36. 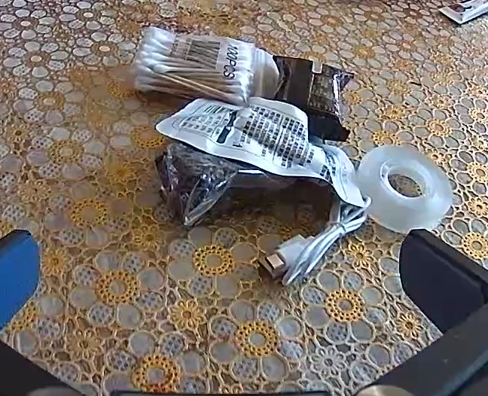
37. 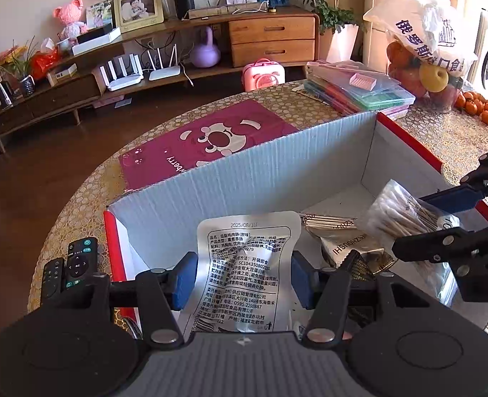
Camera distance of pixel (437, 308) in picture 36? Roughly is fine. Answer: Approximately 118 mm.
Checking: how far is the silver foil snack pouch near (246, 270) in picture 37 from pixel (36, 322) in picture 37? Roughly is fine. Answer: Approximately 116 mm.
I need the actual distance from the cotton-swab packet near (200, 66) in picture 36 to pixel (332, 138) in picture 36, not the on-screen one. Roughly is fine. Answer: Approximately 92 mm.
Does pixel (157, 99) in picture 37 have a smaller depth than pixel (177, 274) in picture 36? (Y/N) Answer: N.
